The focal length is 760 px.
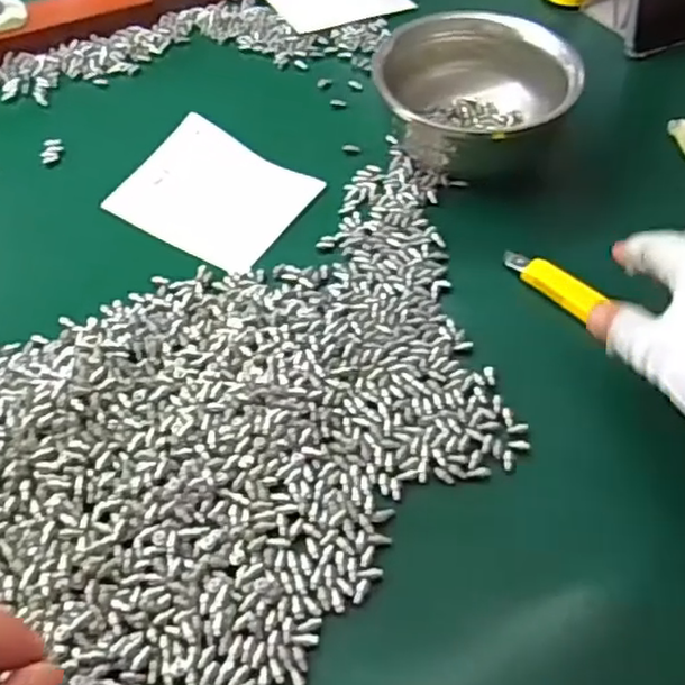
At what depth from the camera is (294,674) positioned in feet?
1.01

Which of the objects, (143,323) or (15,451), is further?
(143,323)

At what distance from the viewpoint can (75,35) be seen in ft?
1.91

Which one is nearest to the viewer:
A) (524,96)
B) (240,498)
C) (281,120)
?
(240,498)

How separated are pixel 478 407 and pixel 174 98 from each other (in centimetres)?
33.9

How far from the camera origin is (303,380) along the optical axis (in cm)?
38.6

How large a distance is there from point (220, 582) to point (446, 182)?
0.912ft

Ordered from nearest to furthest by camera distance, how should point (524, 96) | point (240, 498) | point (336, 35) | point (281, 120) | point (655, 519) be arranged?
point (240, 498)
point (655, 519)
point (524, 96)
point (281, 120)
point (336, 35)

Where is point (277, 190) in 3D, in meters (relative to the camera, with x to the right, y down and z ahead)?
(-0.041, -0.098, 0.481)

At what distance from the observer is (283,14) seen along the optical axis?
0.60 meters

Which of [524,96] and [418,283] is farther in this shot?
[524,96]

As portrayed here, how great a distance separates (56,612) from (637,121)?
1.778 feet

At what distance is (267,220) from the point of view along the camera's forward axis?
1.538ft

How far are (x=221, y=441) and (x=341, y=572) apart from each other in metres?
0.08

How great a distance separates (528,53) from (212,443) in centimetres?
30.3

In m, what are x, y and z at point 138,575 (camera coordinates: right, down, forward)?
(-0.086, 0.098, 0.335)

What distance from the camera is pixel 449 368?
1.285 feet

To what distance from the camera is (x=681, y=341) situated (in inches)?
12.81

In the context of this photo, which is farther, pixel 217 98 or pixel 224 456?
pixel 217 98

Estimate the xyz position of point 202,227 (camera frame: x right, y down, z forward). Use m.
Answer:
(-0.086, -0.072, 0.468)

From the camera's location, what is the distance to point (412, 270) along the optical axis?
434 mm

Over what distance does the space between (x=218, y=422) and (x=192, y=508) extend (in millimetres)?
43

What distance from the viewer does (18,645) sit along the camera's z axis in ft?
0.82
